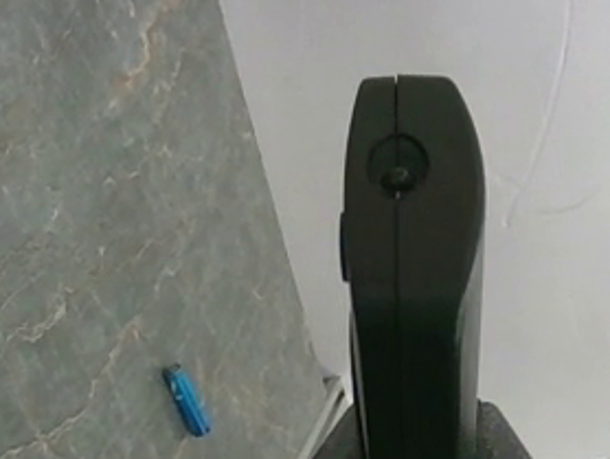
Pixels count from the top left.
Looking at pixel (378, 319) and pixel (354, 12), the one further back is pixel (354, 12).
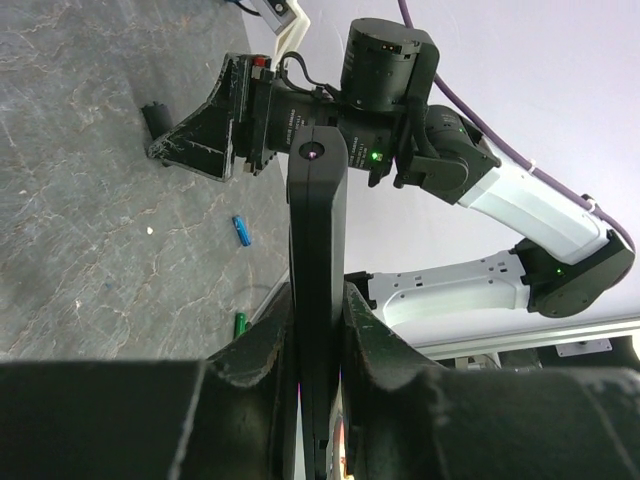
Looking at pixel (601, 59) and pixel (107, 162), the one further back is pixel (601, 59).
